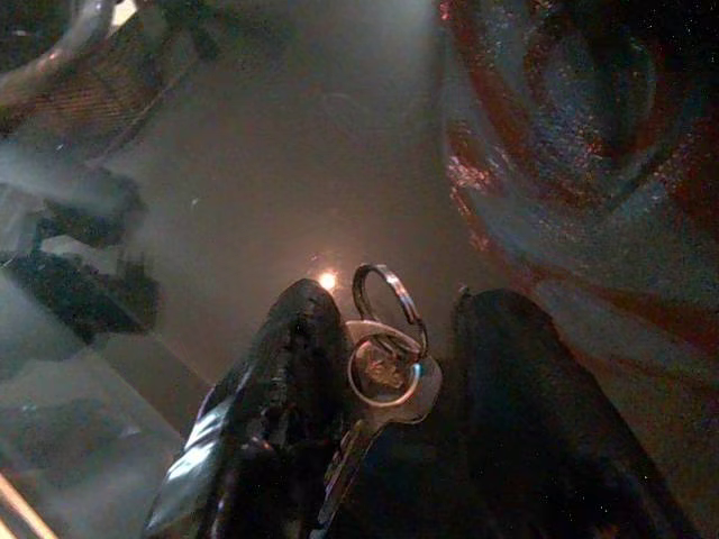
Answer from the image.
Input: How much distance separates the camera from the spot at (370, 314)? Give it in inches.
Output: roughly 4.4 in
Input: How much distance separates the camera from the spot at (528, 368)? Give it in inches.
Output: roughly 2.7 in
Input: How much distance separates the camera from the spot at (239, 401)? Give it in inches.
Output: roughly 2.5 in
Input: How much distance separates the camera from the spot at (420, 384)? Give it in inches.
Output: roughly 3.8 in
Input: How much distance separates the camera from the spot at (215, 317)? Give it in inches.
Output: roughly 4.4 in
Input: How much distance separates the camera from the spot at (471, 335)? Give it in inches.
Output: roughly 3.3 in
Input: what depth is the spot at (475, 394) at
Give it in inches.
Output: roughly 3.1 in
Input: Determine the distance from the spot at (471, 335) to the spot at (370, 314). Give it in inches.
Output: roughly 1.4 in
